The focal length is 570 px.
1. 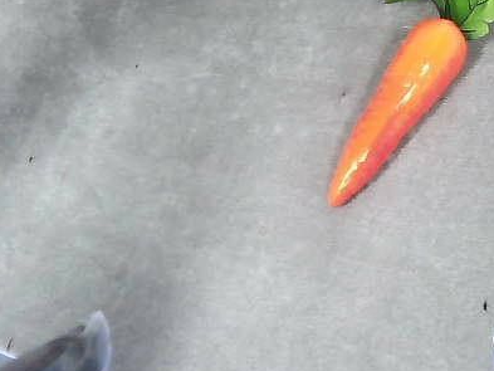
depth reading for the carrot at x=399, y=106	36 cm
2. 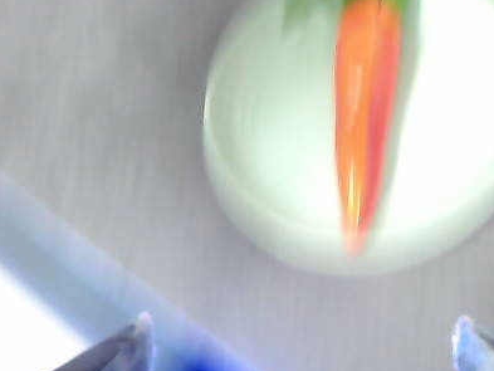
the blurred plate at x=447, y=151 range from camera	33 cm
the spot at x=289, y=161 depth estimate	36 cm
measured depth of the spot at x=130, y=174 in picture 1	47 cm
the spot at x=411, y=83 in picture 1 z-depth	36 cm
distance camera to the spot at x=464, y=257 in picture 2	31 cm
